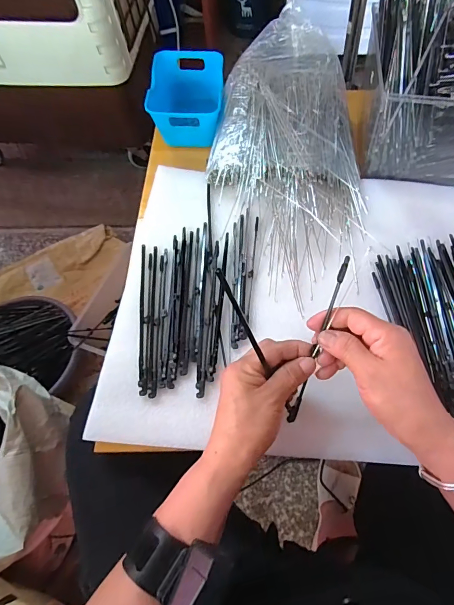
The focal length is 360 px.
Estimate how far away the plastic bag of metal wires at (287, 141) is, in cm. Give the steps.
Opposite edges: (256, 38), (303, 314)
True span ~ 37.5 cm
Span in the image = sqrt((303 - 256)**2 + (314 - 38)**2) = 280 px
Depth = focal length * true span / span in the image = 360 * 37.5 / 280 = 48.2 cm
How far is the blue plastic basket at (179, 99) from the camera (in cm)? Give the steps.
Opposite edges: (184, 50), (185, 148)
True span ~ 15.1 cm
Span in the image = sqrt((185 - 184)**2 + (148 - 50)**2) = 98 px
Depth = focal length * true span / span in the image = 360 * 15.1 / 98 = 55.5 cm
